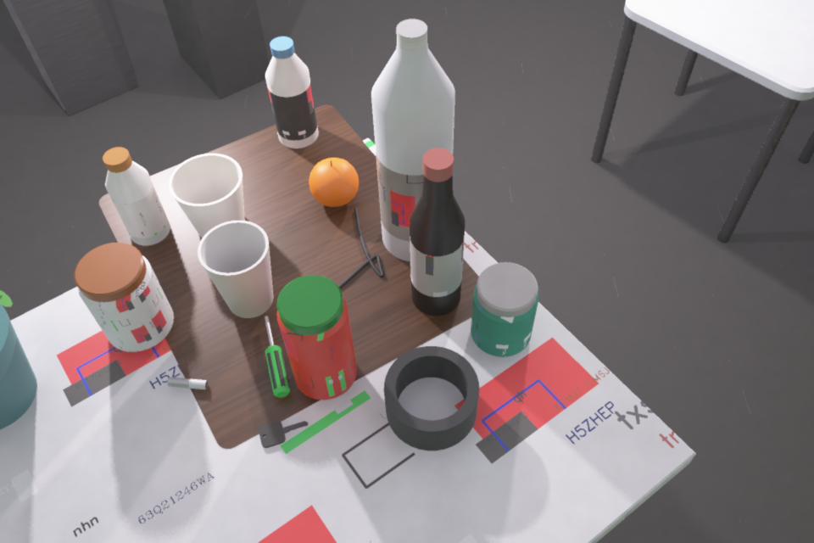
Operator: What's the distance from my viewpoint to the point at [671, 262]? Answer in cm.
Robot: 172.5
Operator: What's the camera depth reading for the jar at [317, 336]? Answer in cm.
Robot: 71.2
Operator: What depth does the camera see the bottle at [291, 96] at? Answer in cm.
Robot: 98.6
Operator: please estimate depth for the cup at [236, 255]
Answer in cm.
Robot: 87.7
Operator: Please tell me the depth of the point at [713, 336] as seen from the camera. Answer in cm.
Robot: 160.1
Operator: how far away is the point at [231, 165] from the camera in this shot
Answer in cm.
Robot: 93.1
Operator: Estimate the distance between the camera and the point at [378, 278]. Answer in cm.
Robot: 91.6
Operator: In this image, which is closer: the point at [96, 270] or the point at [307, 152]?
Robot: point at [96, 270]
